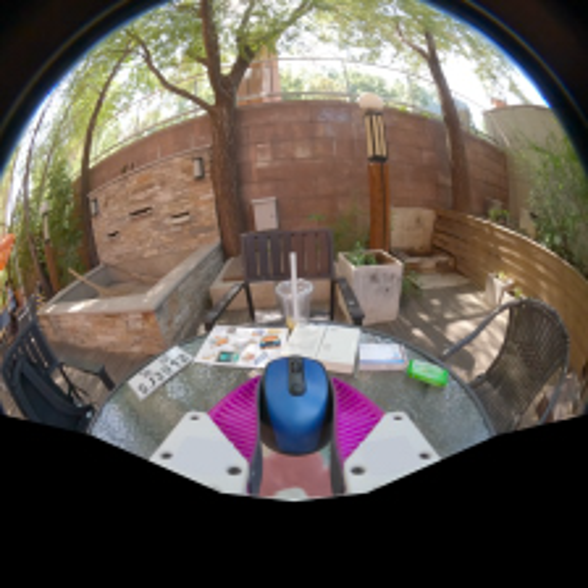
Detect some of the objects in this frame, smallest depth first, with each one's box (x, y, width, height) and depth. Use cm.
green plastic package: [407, 360, 42, 26]; 37.3 cm
blue white notebook: [360, 344, 47, 26]; 44.4 cm
open book: [284, 326, 76, 47]; 46.9 cm
sticker sheet: [194, 326, 95, 44]; 52.8 cm
clear plastic cup: [276, 278, 36, 50]; 56.6 cm
dark wooden armchair: [205, 228, 160, 103]; 117.8 cm
stone planter: [39, 244, 184, 110]; 145.1 cm
stone planter: [339, 249, 65, 77]; 167.4 cm
wooden lamp post: [357, 92, 34, 160]; 186.9 cm

